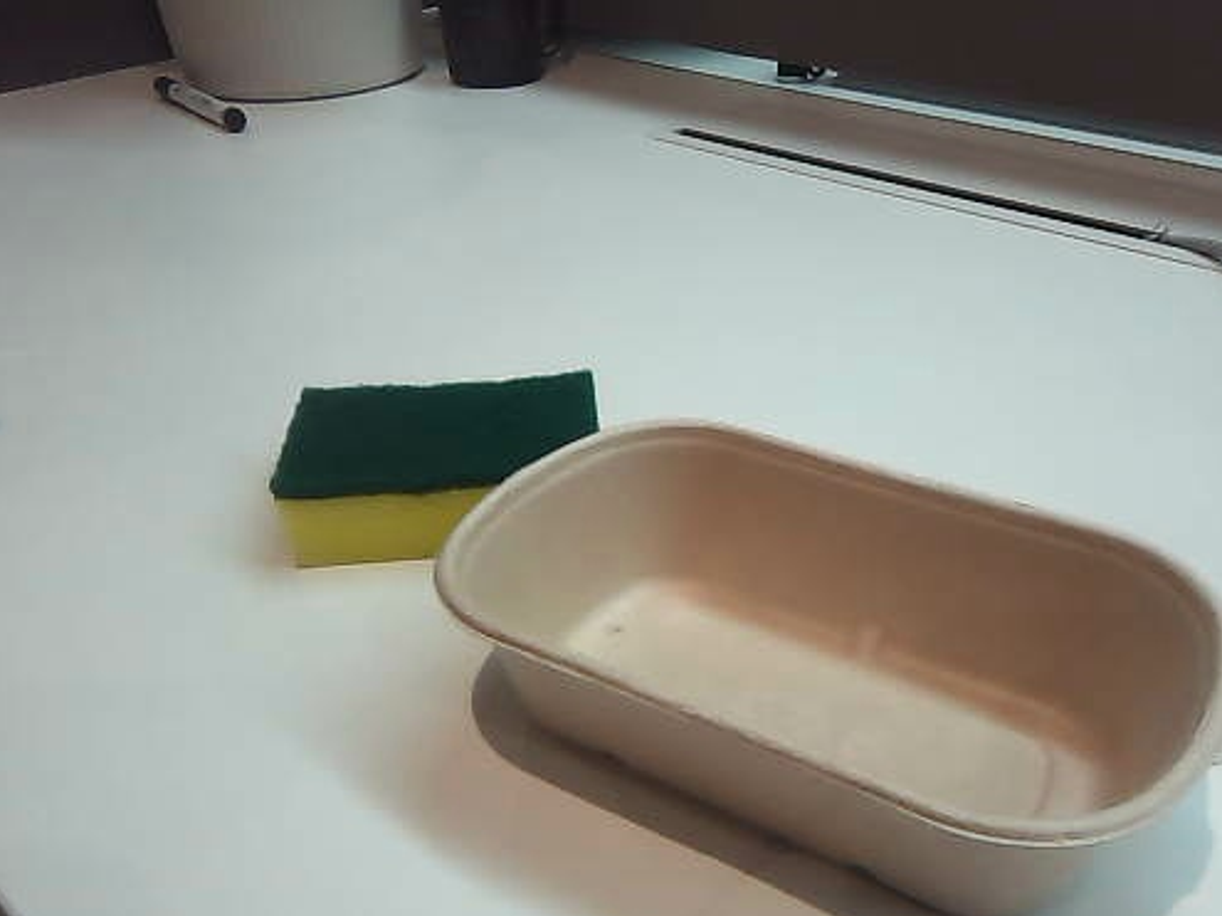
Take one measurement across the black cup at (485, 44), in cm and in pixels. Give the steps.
True size ≈ 7.7 cm
Endpoints: (445, 44), (546, 44)
Size in the image = 546 - 445 = 101 px
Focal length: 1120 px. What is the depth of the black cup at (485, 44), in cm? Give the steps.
Depth = focal length · true size / size in the image = 1120 · 7.7 / 101 = 85.4 cm
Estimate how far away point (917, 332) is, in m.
0.489
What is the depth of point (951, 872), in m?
0.227
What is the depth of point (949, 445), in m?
0.411
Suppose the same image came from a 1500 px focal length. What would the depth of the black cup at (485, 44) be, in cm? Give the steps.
Depth = focal length · true size / size in the image = 1500 · 7.7 / 101 = 114.4 cm
